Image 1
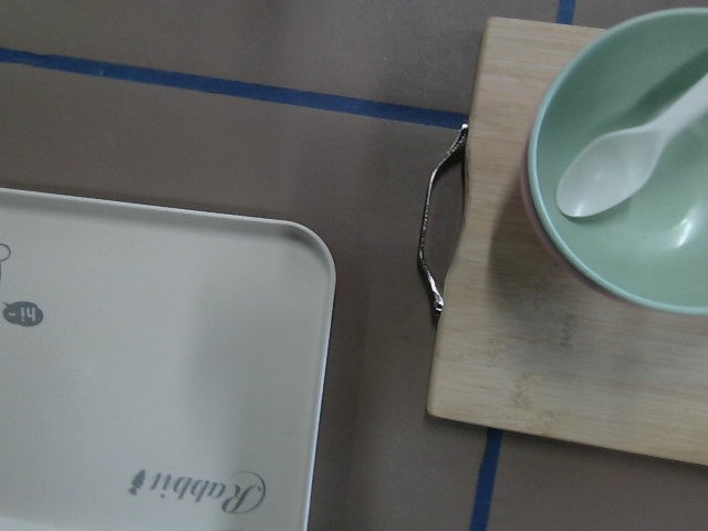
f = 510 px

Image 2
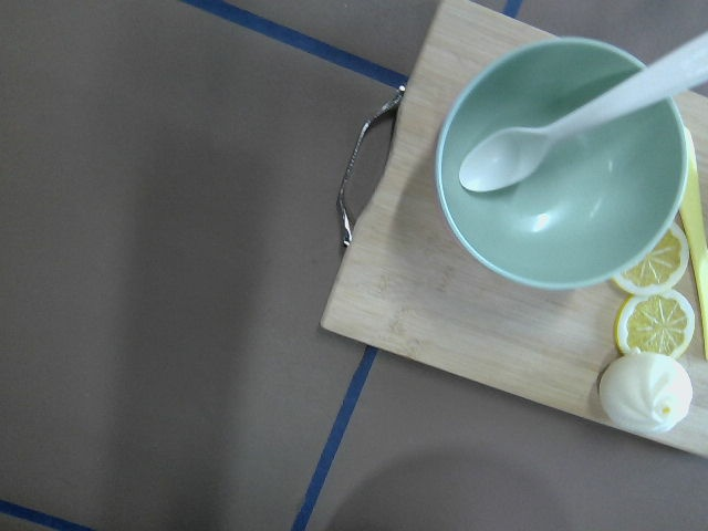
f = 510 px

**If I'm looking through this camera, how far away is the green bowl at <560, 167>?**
Around 33.1 centimetres

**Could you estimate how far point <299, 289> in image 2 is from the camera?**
Around 36.6 centimetres

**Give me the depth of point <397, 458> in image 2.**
Around 38.7 centimetres

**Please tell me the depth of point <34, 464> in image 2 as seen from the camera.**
Around 37.6 centimetres

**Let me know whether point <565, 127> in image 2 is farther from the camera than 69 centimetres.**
No

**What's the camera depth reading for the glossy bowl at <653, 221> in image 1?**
Around 27.7 centimetres

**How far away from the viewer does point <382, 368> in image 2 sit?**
Around 37.7 centimetres

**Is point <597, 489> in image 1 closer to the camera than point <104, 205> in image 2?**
Yes

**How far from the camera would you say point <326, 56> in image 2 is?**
Around 34.4 centimetres

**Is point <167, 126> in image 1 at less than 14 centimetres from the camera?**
No

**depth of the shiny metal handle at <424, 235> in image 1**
Around 31.3 centimetres

